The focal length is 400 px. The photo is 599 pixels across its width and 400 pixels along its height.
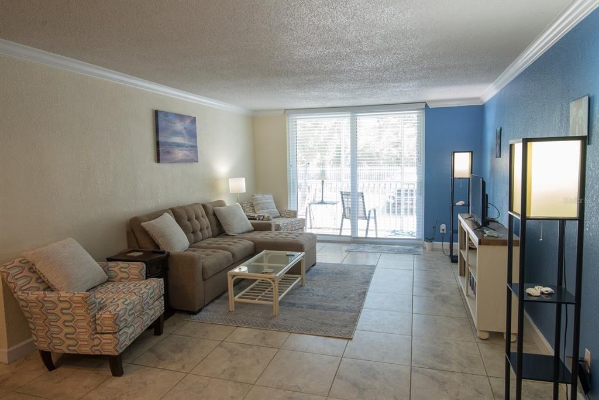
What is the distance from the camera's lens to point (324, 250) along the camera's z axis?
645 cm

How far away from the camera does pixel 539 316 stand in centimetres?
319

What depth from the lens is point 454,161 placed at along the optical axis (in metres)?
5.51

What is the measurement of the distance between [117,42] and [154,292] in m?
1.93

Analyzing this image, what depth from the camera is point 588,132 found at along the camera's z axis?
2299mm

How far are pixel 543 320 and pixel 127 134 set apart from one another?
4225 mm

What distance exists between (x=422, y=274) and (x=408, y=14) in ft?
11.1

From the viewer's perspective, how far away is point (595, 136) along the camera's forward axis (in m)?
2.20

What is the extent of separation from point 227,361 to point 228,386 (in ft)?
1.09

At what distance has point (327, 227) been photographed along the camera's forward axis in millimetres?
7344

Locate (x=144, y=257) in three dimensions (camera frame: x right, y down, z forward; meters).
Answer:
(-1.40, 0.52, 3.60)

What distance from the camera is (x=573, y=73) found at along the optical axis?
2553 millimetres

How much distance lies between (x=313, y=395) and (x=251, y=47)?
2547 mm

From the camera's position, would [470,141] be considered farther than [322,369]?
Yes

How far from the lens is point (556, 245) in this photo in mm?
2828

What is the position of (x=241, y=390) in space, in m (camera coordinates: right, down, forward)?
(-0.37, 1.22, 2.55)

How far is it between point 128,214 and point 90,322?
1.77 meters

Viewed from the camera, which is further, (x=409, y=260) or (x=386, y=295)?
(x=409, y=260)

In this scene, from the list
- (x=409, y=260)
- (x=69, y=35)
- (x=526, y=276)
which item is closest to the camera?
(x=69, y=35)

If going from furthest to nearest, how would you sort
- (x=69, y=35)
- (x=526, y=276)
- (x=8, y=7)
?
(x=526, y=276) → (x=69, y=35) → (x=8, y=7)

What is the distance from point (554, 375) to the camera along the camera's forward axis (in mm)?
2088

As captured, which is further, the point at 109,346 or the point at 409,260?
the point at 409,260

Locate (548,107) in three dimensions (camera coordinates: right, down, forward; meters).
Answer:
(1.89, -0.70, 3.01)
